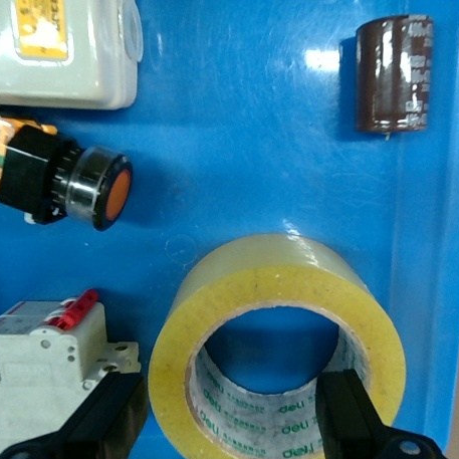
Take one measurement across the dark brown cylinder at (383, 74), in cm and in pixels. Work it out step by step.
Physical span ≈ 2.8 cm
Endpoints: (357, 74), (429, 74)
Apparent span = 429 - 357 = 72 px
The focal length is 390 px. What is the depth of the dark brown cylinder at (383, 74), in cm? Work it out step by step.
Distance from the camera = focal length * physical span / apparent span = 390 * 2.8 / 72 = 15.2 cm
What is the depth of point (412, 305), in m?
0.192
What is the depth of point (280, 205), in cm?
18.9
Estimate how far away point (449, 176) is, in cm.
16.2
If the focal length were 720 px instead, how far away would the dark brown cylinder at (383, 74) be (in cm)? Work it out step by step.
Distance from the camera = focal length * physical span / apparent span = 720 * 2.8 / 72 = 28.0 cm
